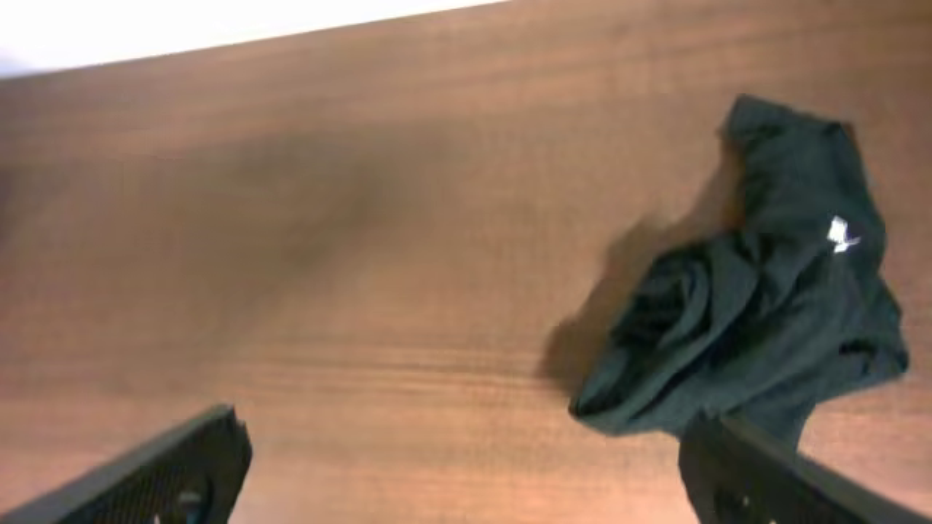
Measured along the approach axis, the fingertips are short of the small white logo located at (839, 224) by 23.5 cm.
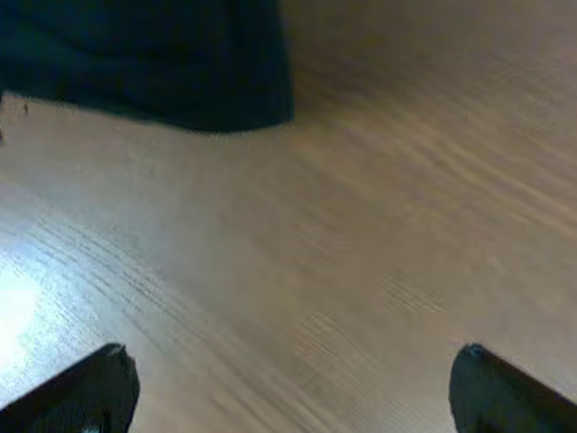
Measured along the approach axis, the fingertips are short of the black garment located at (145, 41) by 19.4 cm.
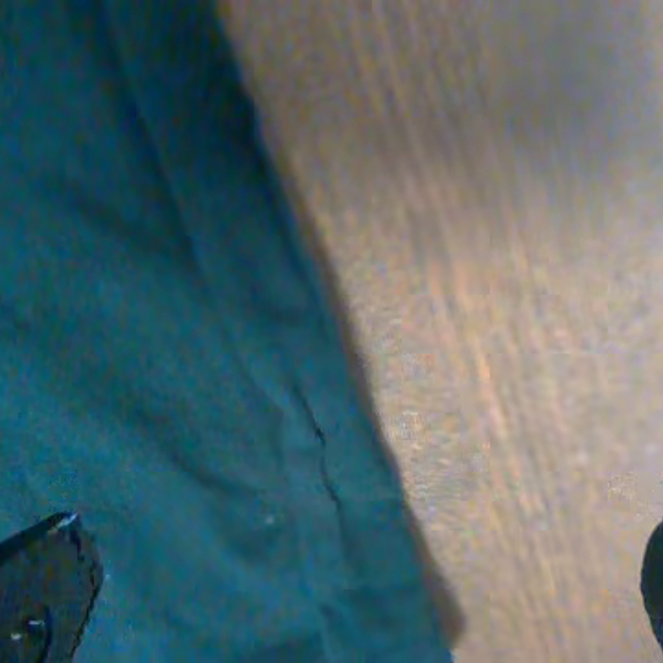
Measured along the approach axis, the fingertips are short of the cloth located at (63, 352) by 6.3 cm.
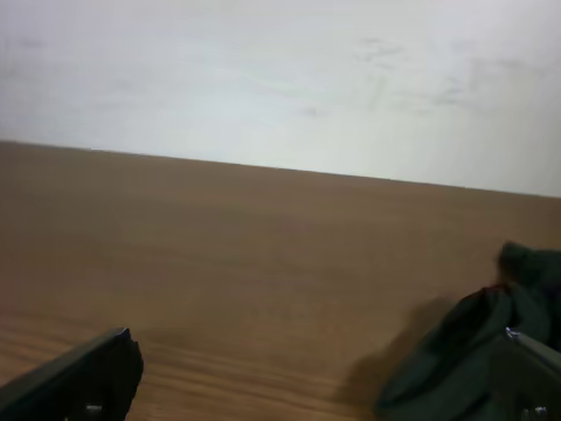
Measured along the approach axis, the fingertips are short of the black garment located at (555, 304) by 16.1 cm.
